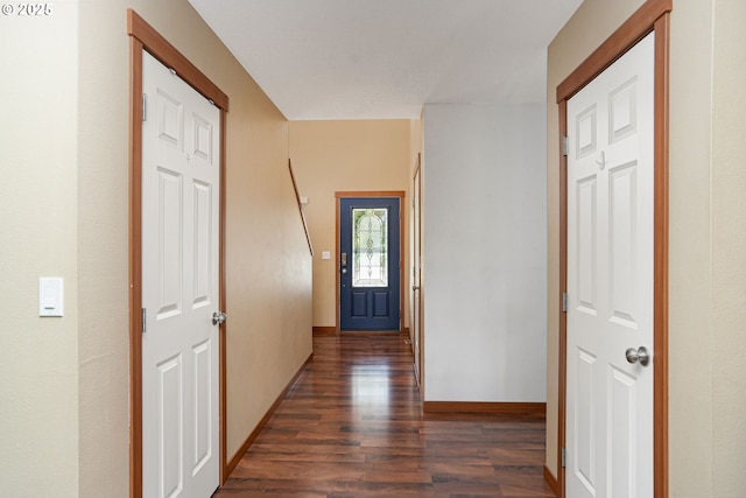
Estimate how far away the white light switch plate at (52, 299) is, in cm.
129.9
